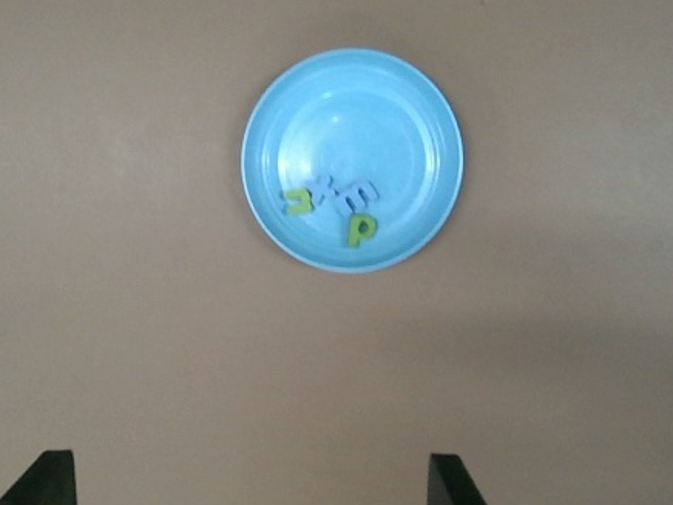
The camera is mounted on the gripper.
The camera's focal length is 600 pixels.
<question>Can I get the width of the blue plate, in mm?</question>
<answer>approximately 198 millimeters</answer>
